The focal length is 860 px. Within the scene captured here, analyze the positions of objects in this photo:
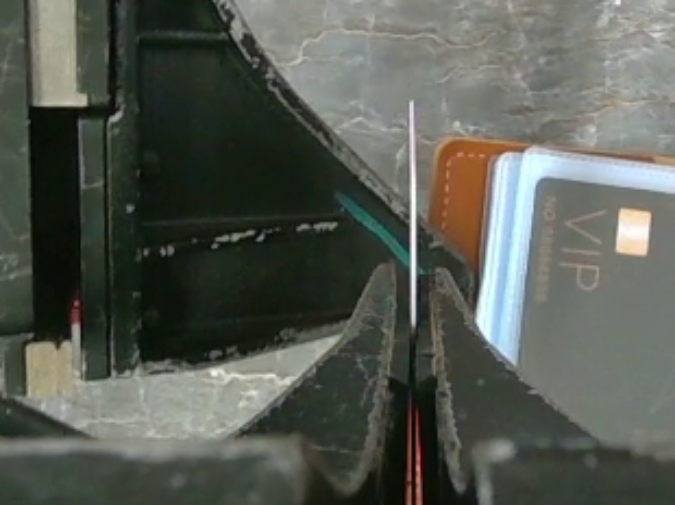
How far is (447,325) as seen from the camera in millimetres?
115

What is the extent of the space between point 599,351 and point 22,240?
13.8 centimetres

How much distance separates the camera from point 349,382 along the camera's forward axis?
9.8cm

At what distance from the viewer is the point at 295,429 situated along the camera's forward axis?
0.085 metres

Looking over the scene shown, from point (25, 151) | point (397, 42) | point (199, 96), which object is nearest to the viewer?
point (25, 151)

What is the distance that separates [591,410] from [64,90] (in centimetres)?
14.5

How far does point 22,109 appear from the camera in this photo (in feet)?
0.434

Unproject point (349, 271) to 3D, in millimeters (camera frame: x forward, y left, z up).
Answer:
(187, -3, -4)

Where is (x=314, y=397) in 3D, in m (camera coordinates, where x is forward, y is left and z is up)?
(0.094, 0.002, -0.015)

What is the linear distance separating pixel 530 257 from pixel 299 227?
5.9cm

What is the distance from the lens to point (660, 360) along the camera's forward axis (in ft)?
0.685

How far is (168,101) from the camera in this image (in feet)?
0.527

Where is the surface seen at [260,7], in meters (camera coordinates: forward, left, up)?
(0.303, 0.027, 0.087)

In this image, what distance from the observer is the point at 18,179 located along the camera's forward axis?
135mm

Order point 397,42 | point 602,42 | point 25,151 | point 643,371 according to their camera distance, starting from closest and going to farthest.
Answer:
point 25,151 → point 643,371 → point 602,42 → point 397,42

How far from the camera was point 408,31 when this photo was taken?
10.81 inches

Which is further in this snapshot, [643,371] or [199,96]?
[643,371]

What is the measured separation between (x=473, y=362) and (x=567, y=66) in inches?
6.72

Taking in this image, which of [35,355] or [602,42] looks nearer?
[35,355]

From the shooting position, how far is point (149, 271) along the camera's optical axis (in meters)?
0.163

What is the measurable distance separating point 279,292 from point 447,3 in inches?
5.28

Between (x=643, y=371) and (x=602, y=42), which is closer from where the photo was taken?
(x=643, y=371)

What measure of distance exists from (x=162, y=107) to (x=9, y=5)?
0.122 feet
